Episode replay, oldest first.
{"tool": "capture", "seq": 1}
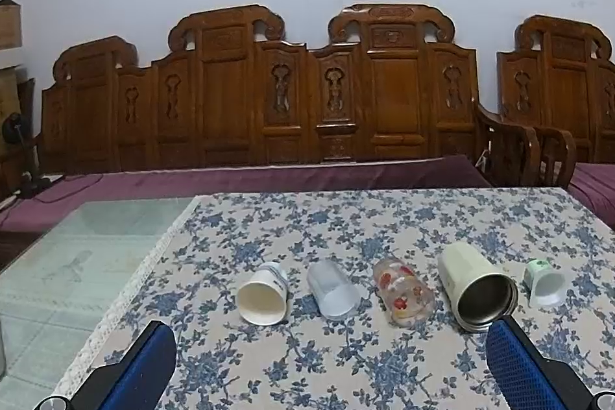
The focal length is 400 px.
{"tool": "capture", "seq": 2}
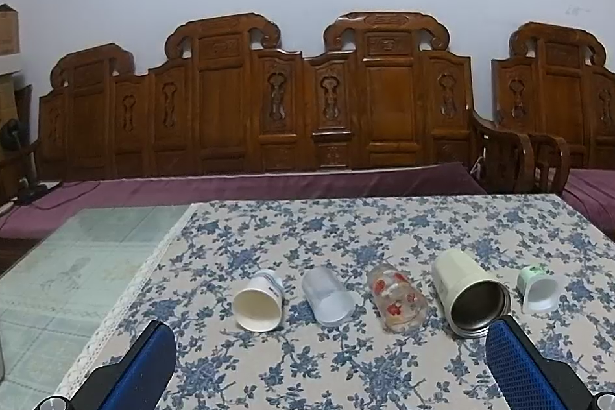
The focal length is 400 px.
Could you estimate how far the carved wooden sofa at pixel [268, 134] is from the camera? approx. 162.8 centimetres
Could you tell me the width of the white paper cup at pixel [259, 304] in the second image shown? approx. 7.3 centimetres
